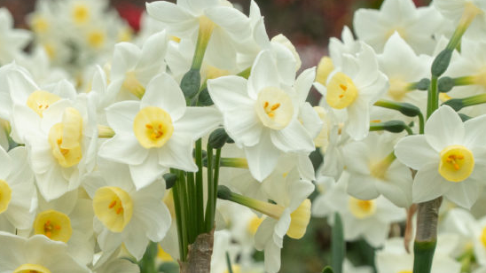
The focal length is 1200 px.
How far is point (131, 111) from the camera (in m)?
0.35
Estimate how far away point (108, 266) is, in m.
0.38
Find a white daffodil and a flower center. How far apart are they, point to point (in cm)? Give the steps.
White daffodil: at (266, 109), depth ≈ 34.3 cm
Flower center: at (67, 138), depth ≈ 34.1 cm
Gap in the image plane ≈ 5.7 cm
Depth gap = 34.3 − 34.1 = 0.2 cm
Straight-line distance = √(gap in the image plane² + depth gap²) = √(5.7² + 0.2²) = 5.7 cm
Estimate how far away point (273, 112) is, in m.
0.34
